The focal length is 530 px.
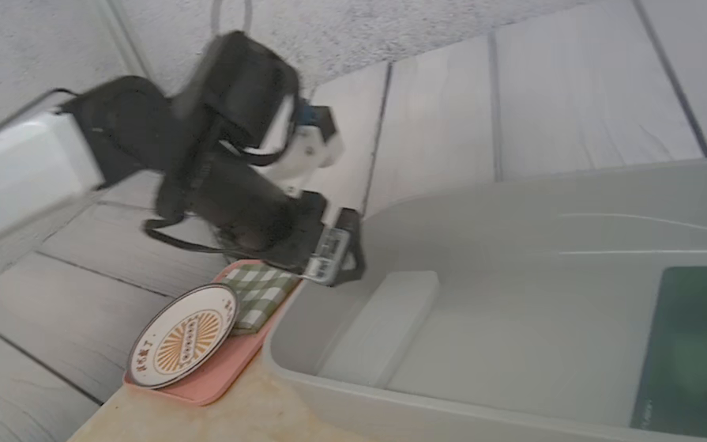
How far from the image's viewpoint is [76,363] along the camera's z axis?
736 mm

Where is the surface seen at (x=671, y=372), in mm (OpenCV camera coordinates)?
(222, 103, 419)

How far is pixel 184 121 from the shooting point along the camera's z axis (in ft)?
1.158

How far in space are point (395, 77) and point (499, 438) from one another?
51.0 centimetres

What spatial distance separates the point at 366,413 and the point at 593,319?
8.49 inches

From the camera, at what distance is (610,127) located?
566mm

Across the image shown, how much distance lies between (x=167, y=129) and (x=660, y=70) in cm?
46.2

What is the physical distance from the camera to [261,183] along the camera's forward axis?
16.24 inches

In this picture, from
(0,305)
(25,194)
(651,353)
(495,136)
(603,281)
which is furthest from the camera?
(0,305)

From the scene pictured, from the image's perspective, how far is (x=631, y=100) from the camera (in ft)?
1.850

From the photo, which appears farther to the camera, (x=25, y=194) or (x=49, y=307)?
(x=49, y=307)

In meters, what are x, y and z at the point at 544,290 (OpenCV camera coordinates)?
(0.179, 0.066, 0.552)

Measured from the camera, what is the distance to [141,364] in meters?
0.697

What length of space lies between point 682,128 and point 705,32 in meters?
0.089

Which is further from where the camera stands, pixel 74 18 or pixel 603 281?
pixel 74 18

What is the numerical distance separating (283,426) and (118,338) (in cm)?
37.7

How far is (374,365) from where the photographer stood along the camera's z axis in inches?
21.10

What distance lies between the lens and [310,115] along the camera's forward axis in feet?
1.471

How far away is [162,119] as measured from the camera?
343 mm

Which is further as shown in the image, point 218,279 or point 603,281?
point 218,279

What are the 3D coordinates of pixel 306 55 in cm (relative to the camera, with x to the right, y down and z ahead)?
(-7.8, -23.3, 83.4)

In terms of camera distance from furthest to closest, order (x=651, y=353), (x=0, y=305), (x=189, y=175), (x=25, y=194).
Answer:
1. (x=0, y=305)
2. (x=651, y=353)
3. (x=189, y=175)
4. (x=25, y=194)

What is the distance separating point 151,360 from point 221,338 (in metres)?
0.122
